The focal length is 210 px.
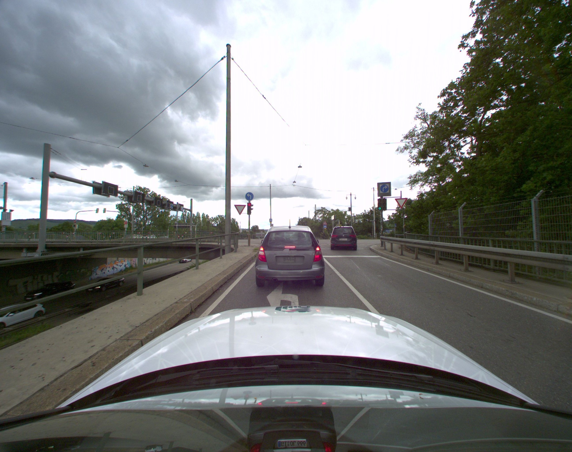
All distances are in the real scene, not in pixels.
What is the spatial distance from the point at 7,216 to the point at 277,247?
61057 millimetres

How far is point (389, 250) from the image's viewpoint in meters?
12.5

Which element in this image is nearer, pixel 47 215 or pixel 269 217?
pixel 47 215

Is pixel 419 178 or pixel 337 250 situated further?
pixel 419 178

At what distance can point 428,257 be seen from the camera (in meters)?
9.53

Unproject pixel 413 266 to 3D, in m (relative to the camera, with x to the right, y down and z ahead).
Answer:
(4.73, 1.56, 8.16)

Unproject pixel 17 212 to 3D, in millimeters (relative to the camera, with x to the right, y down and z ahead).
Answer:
(-50358, -2178, 39584)

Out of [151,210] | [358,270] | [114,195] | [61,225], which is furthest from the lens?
[151,210]

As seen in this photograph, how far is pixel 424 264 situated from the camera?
25.7 feet

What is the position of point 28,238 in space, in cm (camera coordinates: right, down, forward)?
(-2371, 121, 1943)

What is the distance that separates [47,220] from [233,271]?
20.1 meters

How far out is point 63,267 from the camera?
3193 cm

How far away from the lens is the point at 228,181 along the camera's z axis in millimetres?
11848

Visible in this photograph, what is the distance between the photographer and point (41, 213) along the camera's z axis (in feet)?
54.5

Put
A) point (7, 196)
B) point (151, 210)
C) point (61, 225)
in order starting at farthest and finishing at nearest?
point (151, 210)
point (61, 225)
point (7, 196)

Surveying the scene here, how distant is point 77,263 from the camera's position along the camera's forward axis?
34025 millimetres

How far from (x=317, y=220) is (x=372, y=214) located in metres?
24.9

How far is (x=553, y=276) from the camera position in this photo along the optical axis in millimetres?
4918

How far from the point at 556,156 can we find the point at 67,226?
73.0m

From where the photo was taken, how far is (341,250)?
46.7 ft

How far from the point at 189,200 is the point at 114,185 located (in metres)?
18.6

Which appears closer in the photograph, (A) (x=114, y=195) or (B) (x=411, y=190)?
(B) (x=411, y=190)

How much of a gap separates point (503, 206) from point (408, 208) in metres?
4.97
